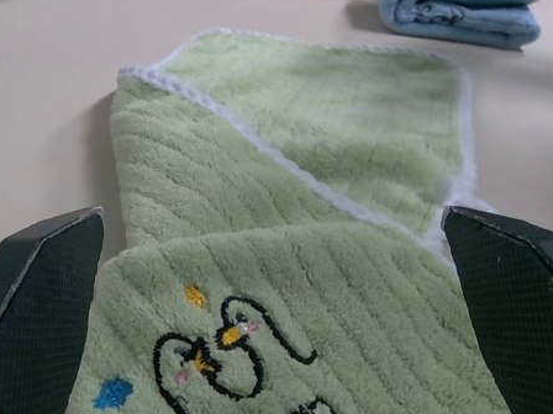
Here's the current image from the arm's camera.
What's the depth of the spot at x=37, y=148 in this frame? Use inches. The camera is 9.6 inches from the spot at x=37, y=148.
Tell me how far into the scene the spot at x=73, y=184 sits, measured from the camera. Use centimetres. About 22.1 centimetres.
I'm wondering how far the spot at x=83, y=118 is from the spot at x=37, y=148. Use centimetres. About 3.9 centimetres apart.
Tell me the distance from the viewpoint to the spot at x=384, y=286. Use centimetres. 17.5 centimetres.
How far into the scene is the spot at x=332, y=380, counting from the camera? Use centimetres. Somewhere near 14.9 centimetres.
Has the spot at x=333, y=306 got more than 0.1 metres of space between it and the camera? Yes.
